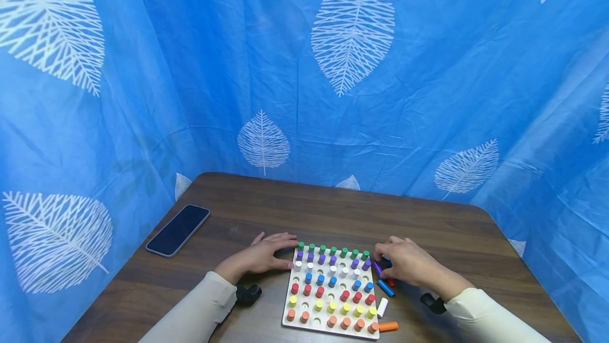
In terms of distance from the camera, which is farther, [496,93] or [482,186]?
[482,186]

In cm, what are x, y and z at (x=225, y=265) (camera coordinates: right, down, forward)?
(-15.1, 20.4, 43.9)

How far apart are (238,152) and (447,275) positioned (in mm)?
631

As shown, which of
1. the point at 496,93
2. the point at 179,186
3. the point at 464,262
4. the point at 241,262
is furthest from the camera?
the point at 179,186

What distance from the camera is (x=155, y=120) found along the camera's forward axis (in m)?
0.55

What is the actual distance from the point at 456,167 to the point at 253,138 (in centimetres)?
61.7

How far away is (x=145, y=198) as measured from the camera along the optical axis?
1.807 feet

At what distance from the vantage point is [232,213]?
665 millimetres

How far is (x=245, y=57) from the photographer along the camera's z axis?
0.51 m

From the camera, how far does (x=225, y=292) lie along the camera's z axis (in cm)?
40.6

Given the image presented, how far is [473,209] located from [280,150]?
0.69 metres

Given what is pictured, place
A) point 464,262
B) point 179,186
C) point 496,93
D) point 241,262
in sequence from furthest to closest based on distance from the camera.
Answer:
1. point 179,186
2. point 464,262
3. point 496,93
4. point 241,262

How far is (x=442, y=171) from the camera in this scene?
68.5 cm

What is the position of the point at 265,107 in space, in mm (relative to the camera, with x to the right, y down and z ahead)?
(-97, -191, 593)

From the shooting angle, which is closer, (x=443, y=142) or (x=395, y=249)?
(x=395, y=249)

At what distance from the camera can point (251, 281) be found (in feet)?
1.62

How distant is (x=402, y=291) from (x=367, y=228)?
0.19 metres

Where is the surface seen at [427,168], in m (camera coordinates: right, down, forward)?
(0.388, -0.010, 0.692)

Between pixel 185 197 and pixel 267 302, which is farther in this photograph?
pixel 185 197

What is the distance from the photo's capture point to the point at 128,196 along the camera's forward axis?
49.9 cm

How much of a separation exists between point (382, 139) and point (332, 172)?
7.59 inches

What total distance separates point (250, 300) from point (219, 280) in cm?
8.9

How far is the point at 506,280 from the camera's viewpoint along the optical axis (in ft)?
1.84
